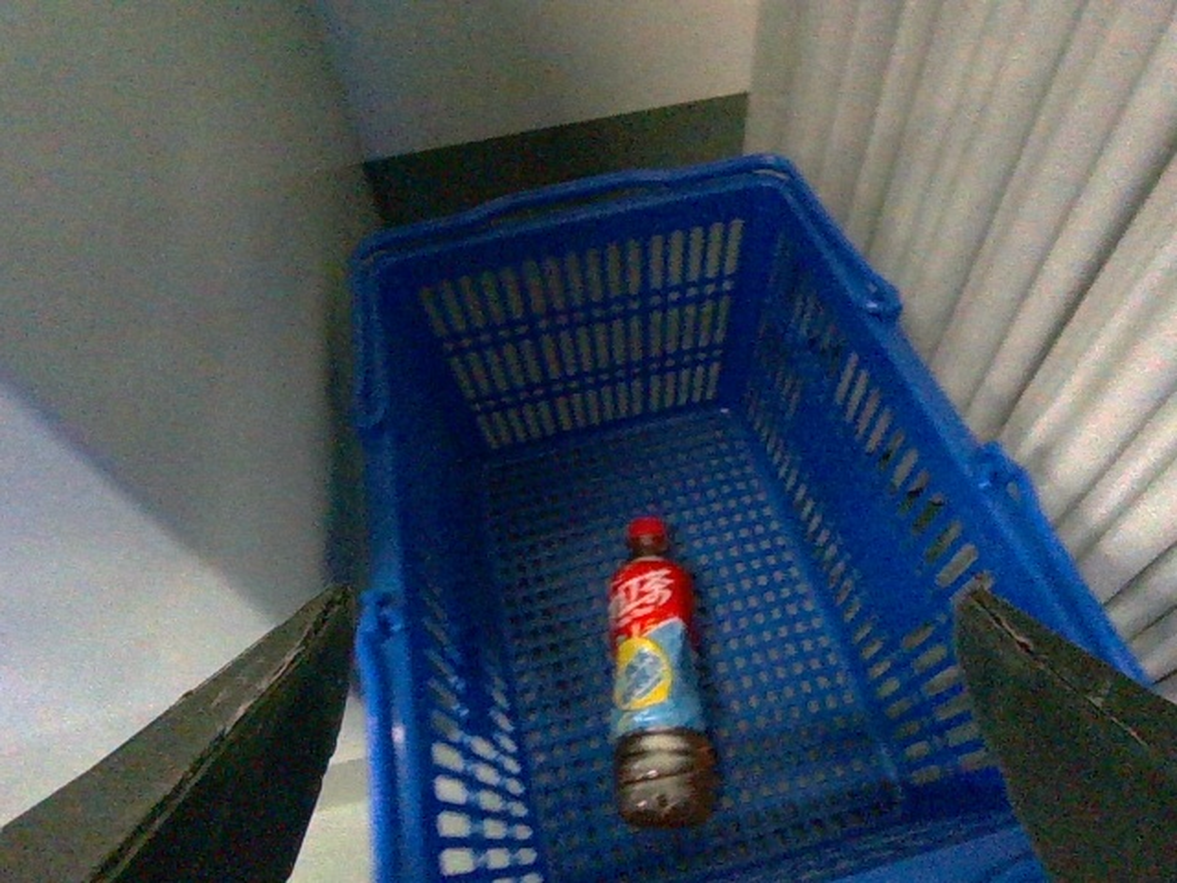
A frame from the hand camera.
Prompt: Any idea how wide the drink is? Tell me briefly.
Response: 6 cm wide.

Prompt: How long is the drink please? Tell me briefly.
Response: Somewhere around 24 cm.

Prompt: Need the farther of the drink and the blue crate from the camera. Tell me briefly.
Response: The more distant is the blue crate.

